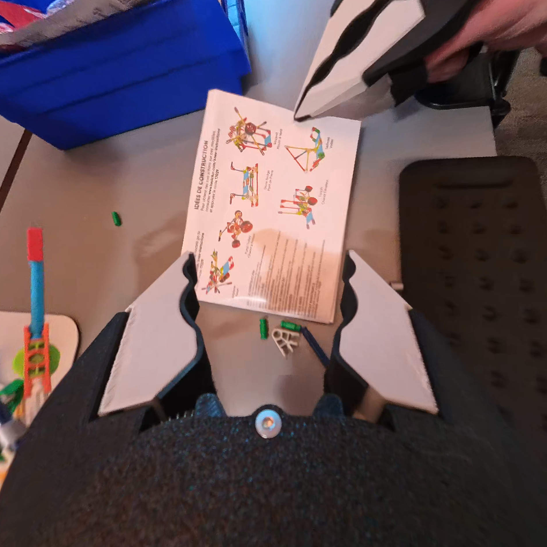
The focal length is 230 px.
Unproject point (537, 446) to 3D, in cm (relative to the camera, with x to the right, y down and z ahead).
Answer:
(15.9, 10.4, 14.0)

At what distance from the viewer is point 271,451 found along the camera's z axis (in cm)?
4.8

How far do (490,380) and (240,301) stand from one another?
18.8cm

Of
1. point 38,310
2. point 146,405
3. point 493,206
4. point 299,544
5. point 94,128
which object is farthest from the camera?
point 94,128

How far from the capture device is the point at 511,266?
167 millimetres

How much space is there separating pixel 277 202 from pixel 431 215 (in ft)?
0.420

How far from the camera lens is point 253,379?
0.200 meters

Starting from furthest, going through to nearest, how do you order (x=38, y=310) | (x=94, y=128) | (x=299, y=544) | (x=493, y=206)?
1. (x=94, y=128)
2. (x=493, y=206)
3. (x=38, y=310)
4. (x=299, y=544)

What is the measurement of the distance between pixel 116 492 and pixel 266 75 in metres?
0.375

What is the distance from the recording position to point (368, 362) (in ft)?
0.224

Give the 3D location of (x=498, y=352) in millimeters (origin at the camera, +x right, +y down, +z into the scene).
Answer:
(151, 53, 156)

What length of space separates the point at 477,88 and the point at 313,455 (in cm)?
33.4

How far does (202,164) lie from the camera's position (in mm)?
216

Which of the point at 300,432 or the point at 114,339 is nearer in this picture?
the point at 300,432

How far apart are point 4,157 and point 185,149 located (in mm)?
300

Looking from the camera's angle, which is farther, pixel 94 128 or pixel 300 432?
pixel 94 128

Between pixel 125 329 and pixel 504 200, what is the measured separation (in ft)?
0.855

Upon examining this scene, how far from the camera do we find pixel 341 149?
218 millimetres

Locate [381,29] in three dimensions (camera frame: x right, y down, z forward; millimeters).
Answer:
(70, -159, 152)

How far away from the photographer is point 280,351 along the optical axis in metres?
0.202

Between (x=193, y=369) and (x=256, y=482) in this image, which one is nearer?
(x=256, y=482)

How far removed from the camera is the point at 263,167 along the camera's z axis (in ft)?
0.716

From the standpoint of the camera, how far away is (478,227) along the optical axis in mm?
178
